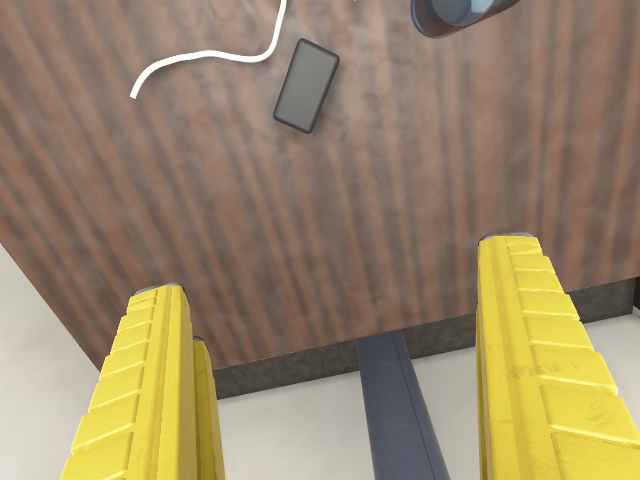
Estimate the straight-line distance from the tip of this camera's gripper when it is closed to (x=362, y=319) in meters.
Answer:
0.410

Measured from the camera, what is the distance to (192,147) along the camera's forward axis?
1.384 ft

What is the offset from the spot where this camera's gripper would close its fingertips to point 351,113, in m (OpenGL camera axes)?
(0.034, 0.185, -0.260)

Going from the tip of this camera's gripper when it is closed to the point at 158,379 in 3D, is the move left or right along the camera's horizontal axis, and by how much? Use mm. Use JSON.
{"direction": "left", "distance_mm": 48}

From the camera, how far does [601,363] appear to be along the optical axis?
6.7cm

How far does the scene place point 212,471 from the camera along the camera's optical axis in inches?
3.62

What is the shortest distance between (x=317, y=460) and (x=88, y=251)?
1181mm

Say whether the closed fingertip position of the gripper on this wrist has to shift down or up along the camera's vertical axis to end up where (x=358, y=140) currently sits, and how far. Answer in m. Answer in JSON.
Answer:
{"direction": "up", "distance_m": 0.156}

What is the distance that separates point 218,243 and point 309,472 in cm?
114.7

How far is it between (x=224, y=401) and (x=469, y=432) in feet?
3.739

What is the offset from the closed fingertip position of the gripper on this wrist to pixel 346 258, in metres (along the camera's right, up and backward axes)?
(0.035, -0.001, -0.344)

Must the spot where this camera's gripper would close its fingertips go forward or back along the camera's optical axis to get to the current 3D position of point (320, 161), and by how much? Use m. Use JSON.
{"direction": "forward", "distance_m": 0.284}

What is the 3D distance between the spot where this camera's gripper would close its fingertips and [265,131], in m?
0.325

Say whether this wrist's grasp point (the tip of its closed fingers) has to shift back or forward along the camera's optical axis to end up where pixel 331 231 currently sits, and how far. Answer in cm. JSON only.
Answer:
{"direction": "forward", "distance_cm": 32.6}

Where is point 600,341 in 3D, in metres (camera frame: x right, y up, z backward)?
(1.179, -0.427, -1.357)

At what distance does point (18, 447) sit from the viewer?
1.113 m

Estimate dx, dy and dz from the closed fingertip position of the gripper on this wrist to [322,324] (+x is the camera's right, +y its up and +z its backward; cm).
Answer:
(-0.1, -11.5, -39.6)

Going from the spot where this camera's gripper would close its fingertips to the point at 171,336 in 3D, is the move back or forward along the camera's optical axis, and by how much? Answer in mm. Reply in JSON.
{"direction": "back", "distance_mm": 41}

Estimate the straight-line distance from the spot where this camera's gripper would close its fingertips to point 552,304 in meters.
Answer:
0.082

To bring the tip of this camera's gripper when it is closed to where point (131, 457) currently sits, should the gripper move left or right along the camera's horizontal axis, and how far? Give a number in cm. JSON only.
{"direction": "left", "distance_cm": 4.4}
